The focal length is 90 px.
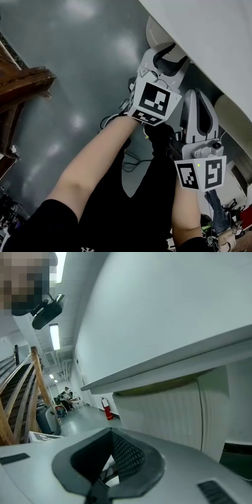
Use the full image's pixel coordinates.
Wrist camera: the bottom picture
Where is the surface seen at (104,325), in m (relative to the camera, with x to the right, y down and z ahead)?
(-0.271, -0.707, 1.130)

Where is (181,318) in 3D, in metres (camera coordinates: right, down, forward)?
(0.344, -0.362, 0.480)

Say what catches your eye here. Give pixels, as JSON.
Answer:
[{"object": "ribbed panel", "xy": [163, 413]}]

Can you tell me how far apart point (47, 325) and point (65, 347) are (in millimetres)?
1086

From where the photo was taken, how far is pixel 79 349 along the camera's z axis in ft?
7.694

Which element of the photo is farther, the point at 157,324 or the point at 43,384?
the point at 43,384

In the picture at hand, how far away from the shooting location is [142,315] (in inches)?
26.90

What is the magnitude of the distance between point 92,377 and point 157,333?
1.865 m

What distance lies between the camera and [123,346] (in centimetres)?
98.5

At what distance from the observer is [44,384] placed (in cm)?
181.2

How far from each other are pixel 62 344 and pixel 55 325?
4.738 feet

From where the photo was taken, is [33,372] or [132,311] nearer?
[132,311]

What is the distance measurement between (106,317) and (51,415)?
2.018 meters

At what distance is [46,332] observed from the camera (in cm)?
183.9

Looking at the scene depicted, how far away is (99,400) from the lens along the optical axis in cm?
221.5

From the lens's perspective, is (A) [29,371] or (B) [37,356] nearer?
(A) [29,371]

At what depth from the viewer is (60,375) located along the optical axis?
4.157 m

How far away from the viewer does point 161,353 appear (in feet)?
2.172
